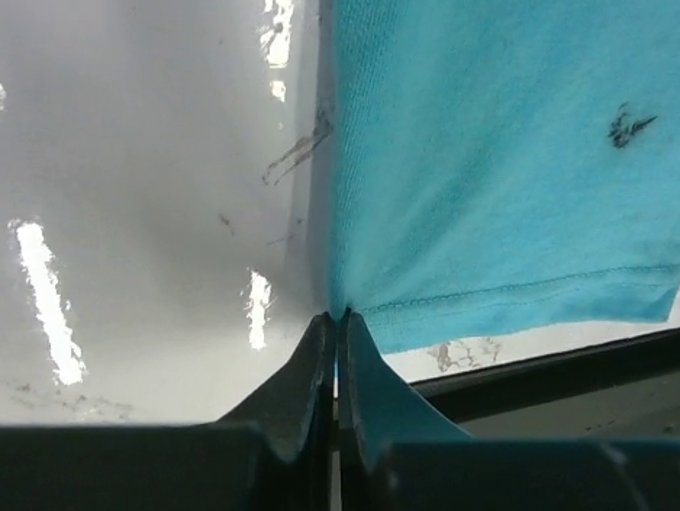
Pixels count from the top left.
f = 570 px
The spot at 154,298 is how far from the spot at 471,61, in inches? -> ~3.4 in
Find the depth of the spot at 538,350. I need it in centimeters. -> ~21.1 cm
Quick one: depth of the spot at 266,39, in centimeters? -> ~9.9 cm
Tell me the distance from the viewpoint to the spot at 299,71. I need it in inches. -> ~4.1 in
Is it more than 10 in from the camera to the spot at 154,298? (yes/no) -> no
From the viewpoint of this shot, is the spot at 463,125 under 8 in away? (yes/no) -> yes
